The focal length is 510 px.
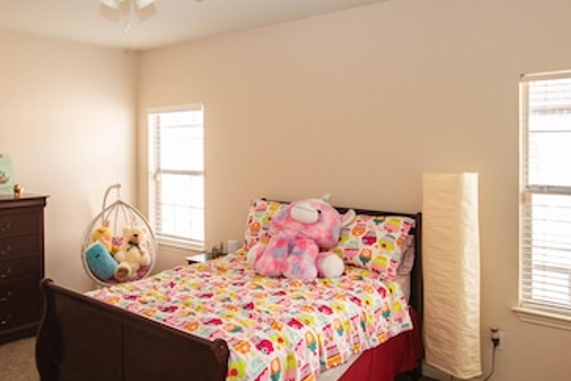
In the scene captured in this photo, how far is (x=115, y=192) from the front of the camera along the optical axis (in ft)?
16.9

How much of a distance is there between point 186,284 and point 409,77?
2013 millimetres

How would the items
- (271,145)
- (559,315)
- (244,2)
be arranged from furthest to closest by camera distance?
(271,145) → (244,2) → (559,315)

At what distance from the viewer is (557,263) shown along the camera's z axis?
10.3 feet

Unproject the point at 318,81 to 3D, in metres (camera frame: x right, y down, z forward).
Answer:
(0.23, -0.81, 4.03)

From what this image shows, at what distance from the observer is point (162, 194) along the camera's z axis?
17.3ft

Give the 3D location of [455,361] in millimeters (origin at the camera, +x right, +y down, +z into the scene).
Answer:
(995, 1016, 3078)

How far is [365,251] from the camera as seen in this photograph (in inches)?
133

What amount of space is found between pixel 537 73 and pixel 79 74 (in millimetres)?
3777

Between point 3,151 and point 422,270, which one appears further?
point 3,151

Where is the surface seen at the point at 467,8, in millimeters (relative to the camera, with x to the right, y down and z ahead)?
(1104, -1103, 3406)

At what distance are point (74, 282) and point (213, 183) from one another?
1696 mm

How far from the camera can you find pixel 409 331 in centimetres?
330

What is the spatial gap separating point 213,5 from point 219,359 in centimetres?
269

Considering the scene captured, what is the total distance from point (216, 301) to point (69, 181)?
273 cm

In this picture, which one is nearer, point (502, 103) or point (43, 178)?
point (502, 103)

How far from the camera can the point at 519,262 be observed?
321 centimetres

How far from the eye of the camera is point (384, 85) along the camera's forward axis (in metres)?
3.72

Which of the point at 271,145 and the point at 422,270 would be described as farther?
the point at 271,145

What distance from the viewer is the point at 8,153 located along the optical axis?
425 centimetres

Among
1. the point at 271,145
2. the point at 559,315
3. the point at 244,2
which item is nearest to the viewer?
the point at 559,315

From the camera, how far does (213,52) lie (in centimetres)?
469

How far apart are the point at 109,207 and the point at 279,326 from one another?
3.14 metres
